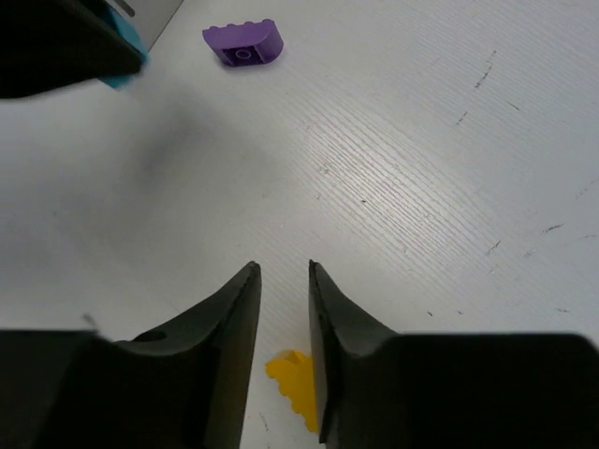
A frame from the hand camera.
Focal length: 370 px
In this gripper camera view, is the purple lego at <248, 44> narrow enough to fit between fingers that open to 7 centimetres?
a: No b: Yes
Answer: b
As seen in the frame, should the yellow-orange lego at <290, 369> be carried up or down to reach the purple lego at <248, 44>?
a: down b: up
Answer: b
